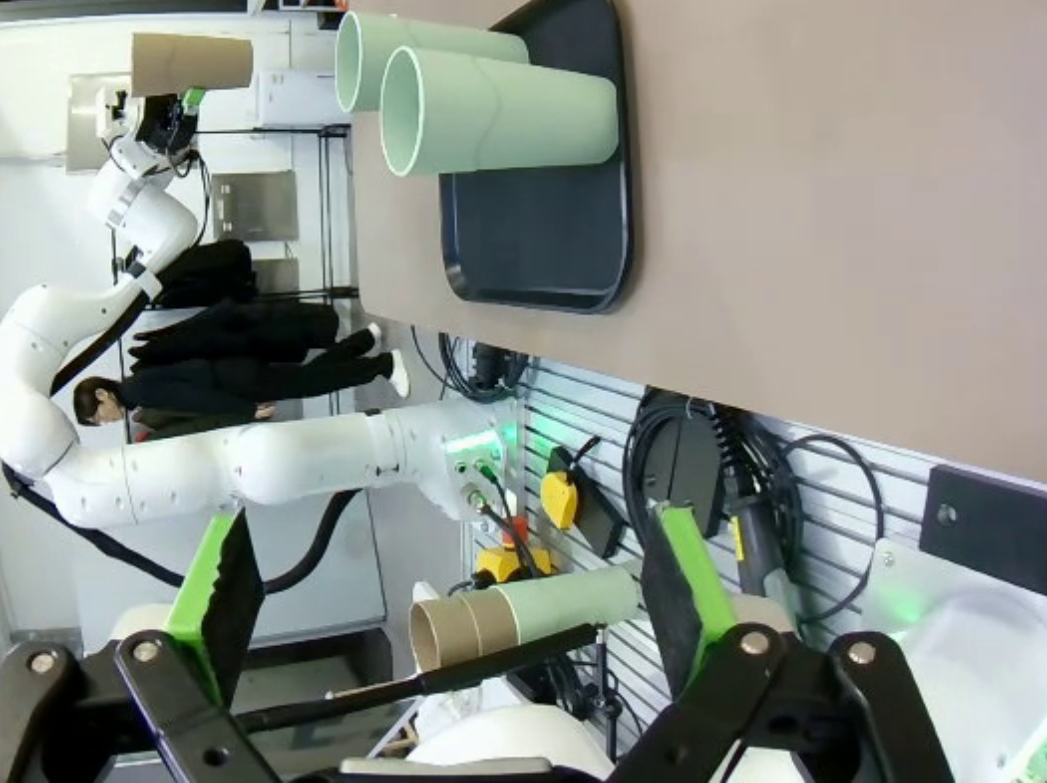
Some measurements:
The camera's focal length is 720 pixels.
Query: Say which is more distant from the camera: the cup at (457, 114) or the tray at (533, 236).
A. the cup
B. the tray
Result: B. the tray
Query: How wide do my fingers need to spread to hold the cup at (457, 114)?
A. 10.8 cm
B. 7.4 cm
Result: B. 7.4 cm
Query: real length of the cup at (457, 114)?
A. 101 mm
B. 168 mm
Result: B. 168 mm
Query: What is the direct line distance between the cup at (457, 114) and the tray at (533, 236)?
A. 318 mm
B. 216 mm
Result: B. 216 mm
